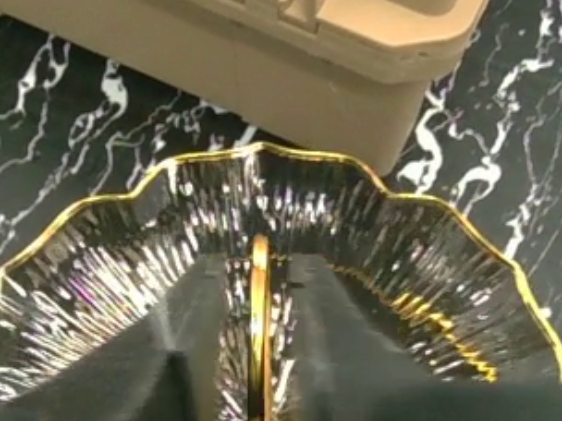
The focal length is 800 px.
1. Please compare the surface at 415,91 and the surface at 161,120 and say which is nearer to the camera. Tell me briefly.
I'd say the surface at 415,91.
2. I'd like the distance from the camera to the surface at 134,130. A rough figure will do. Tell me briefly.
Its depth is about 55 centimetres.
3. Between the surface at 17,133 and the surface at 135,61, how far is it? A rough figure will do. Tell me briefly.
I get 10 centimetres.
